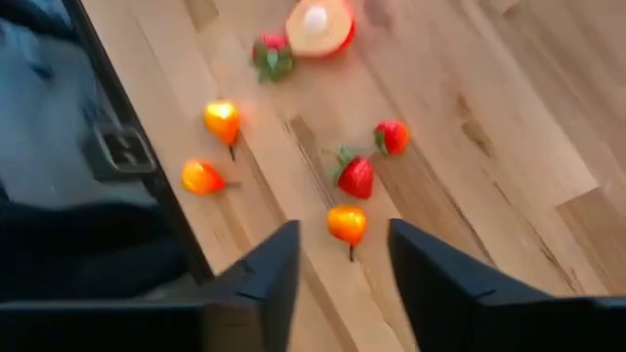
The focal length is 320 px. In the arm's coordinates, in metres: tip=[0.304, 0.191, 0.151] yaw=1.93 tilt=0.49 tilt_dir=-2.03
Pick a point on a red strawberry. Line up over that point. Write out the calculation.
Red strawberry: pixel (356, 176)
Spot straight below the gripper: (397, 197)
Gap right in the picture ≈ -0.027 m
Gap up in the picture ≈ 0.018 m
Picture right, in the arm's axes = (cos(yaw), sin(yaw)) = (cos(1.93), sin(1.93)) = (-0.352, 0.936)
Picture up, in the arm's axes = (-sin(yaw), cos(yaw)) = (-0.936, -0.352)
Move = gap right · picture right + gap up · picture up = -0.027 · (-0.352, 0.936) + 0.018 · (-0.936, -0.352) = (-0.007, -0.032) m
Target = tip + move = (0.304, 0.191) + (-0.007, -0.032) = (0.297, 0.159) m
Distance to move = √((-0.007)² + (-0.032)²) = 0.033 m
Lined up to begin with (within 0.02 m)? 0.033 ≥ 0.02, so no
